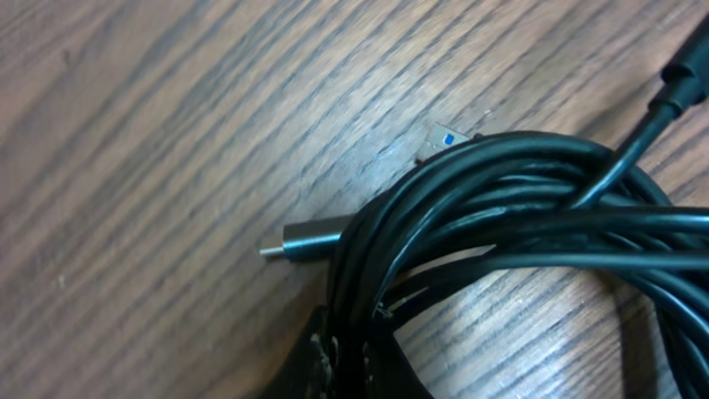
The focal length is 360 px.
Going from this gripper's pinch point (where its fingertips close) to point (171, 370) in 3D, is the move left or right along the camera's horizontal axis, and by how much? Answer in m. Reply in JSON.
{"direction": "left", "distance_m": 0.054}

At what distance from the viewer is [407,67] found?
114 millimetres

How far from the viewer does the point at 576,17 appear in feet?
0.37

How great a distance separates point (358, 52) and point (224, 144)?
5.2 cm

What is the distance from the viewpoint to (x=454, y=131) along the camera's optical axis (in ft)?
0.36

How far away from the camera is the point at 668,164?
0.11 metres

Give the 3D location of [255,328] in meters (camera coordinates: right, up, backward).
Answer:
(-0.030, -0.038, -0.106)

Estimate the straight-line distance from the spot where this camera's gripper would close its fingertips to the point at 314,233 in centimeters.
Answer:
2.8

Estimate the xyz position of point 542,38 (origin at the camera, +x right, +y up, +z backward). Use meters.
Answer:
(0.059, 0.051, -0.113)

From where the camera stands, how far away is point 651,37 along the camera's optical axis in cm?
11.2

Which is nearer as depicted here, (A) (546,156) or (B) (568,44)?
(A) (546,156)

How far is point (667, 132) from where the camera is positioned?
0.11m

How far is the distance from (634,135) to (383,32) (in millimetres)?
77

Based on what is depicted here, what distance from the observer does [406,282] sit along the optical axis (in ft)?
0.31

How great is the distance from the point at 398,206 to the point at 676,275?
2.76 inches

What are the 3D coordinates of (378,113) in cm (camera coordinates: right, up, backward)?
(0.7, 2.7, -11.2)

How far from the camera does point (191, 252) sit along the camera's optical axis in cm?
11.0

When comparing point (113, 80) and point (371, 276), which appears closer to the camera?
point (371, 276)

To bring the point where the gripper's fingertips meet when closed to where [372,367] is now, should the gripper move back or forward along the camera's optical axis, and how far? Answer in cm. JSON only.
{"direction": "back", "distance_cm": 2.9}

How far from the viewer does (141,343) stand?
0.11 m

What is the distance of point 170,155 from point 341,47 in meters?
0.07

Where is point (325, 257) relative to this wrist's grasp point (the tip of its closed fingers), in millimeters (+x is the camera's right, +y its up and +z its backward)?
(-8, 17, -12)

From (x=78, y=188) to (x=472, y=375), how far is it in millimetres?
134

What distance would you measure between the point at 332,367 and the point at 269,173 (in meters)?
0.06

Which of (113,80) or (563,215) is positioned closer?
(563,215)
